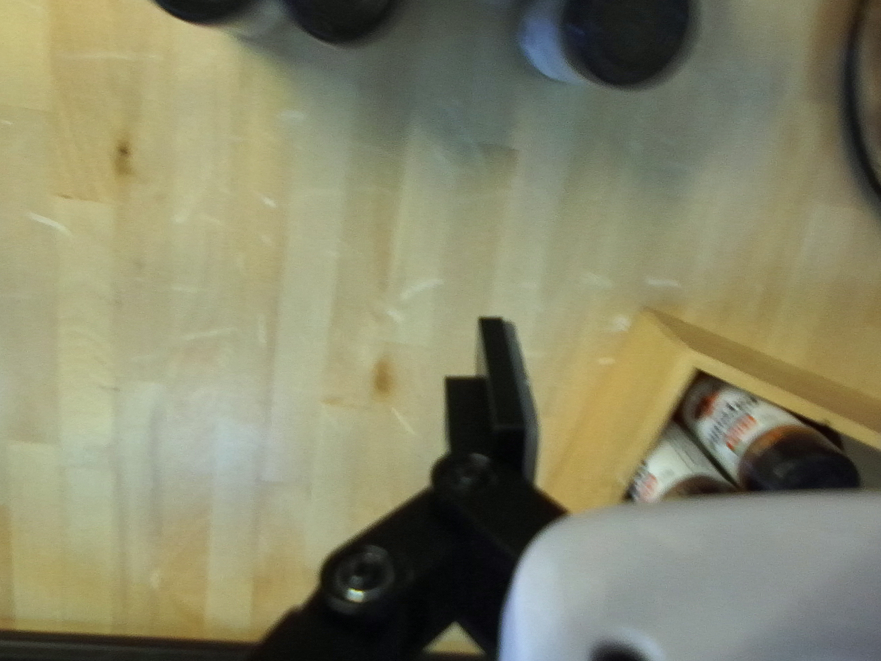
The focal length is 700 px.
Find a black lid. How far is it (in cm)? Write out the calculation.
Position in the image: (625, 20)
Edge pixels: (563, 35), (688, 35)
Size in pixels = 688 - 563 = 125 px
Real size ~ 4.4 cm
Depth = focal length * real size / size in pixels = 700 * 4.4 / 125 = 24.6 cm
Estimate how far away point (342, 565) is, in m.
0.10
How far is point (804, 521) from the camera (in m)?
0.09
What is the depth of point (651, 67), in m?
0.25
